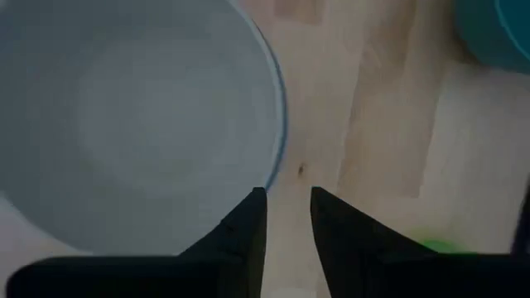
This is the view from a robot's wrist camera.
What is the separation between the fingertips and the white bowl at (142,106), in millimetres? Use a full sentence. From the end effector fingertips to the white bowl at (142,106) it is 138 millimetres.
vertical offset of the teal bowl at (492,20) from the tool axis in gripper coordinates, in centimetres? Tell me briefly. Go 7.9 centimetres up.
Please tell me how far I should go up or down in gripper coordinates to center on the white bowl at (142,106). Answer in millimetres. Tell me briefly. Go 21 millimetres up.
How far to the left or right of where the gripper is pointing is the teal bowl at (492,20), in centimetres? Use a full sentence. The side-to-side move that centers the gripper on the teal bowl at (492,20) is 15.4 centimetres to the right.
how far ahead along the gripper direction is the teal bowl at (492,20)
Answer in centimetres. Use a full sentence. The fingertips would draw even with the teal bowl at (492,20) after a forward move of 11.9 centimetres.
